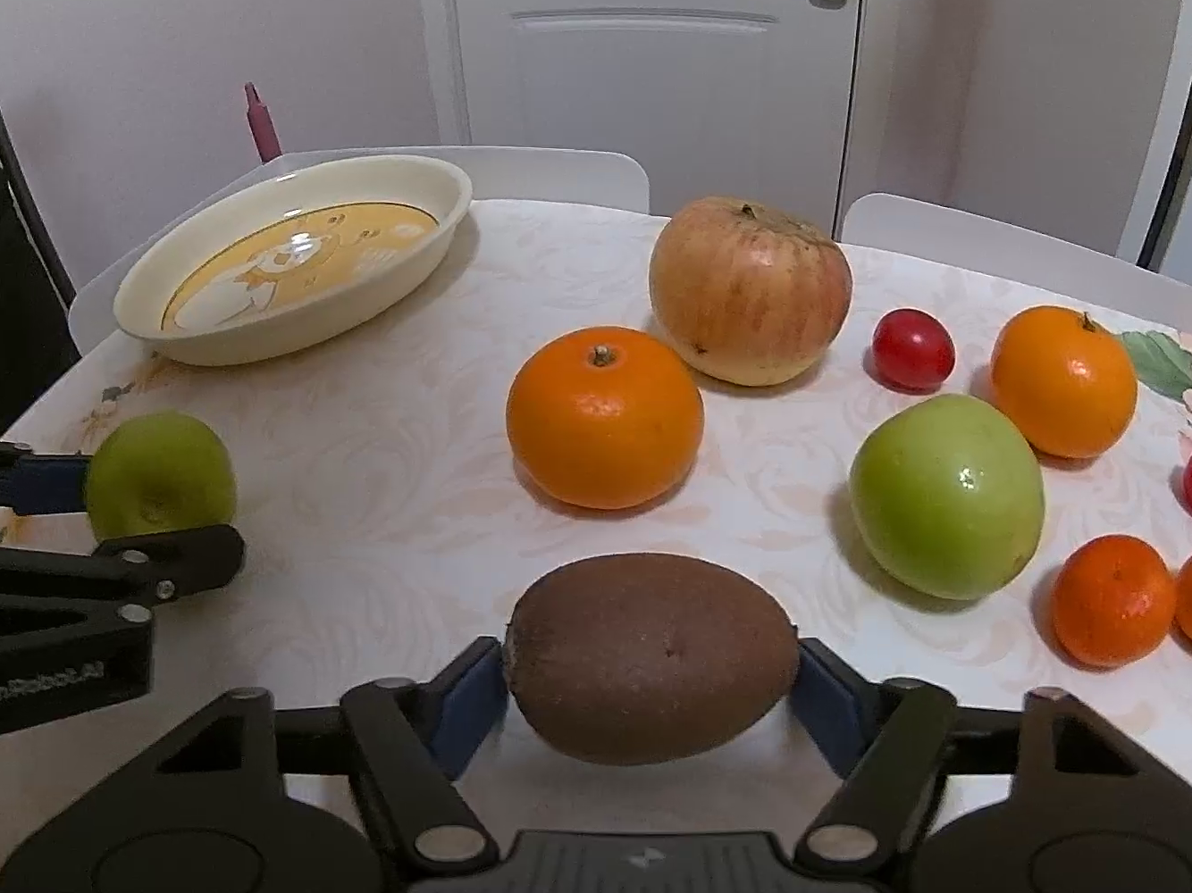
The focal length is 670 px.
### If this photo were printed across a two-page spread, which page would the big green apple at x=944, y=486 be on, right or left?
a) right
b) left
a

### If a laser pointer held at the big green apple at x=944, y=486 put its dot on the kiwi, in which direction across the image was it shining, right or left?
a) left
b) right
a

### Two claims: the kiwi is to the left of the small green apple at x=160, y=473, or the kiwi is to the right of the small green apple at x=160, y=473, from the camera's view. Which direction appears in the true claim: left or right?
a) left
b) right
b

